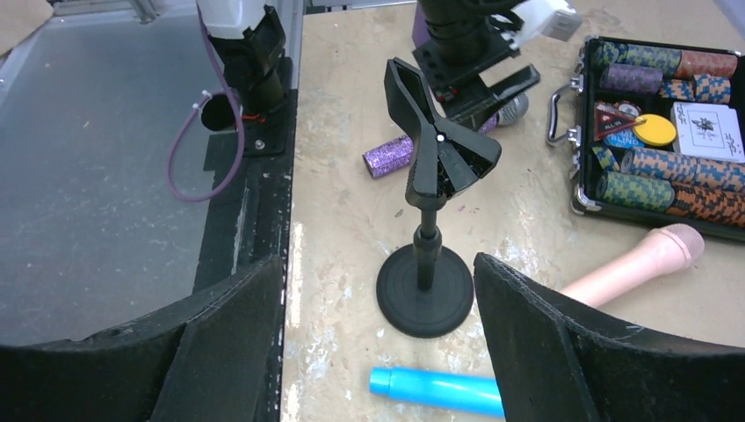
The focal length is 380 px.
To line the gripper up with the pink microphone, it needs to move 31 centimeters right.
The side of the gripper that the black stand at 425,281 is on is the right.
